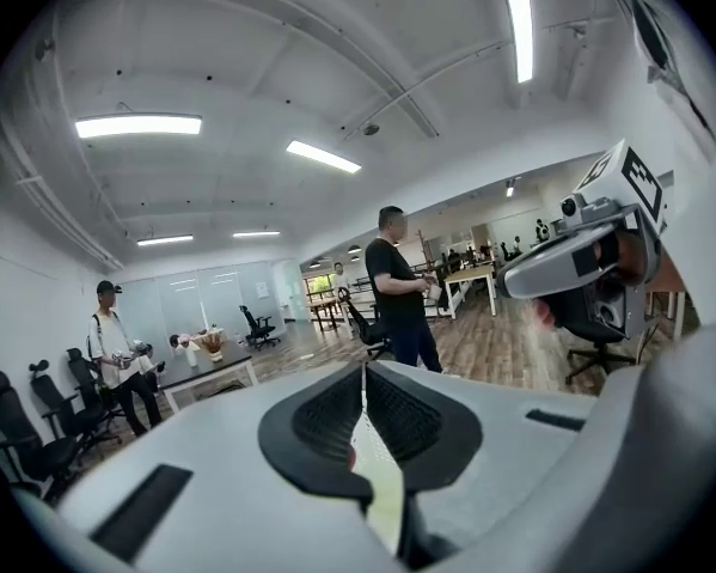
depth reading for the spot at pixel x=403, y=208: 3.51 metres
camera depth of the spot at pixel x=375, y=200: 3.82 metres
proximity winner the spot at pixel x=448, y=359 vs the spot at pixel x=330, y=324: The spot at pixel x=448, y=359
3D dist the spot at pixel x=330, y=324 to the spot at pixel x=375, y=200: 3.51 metres
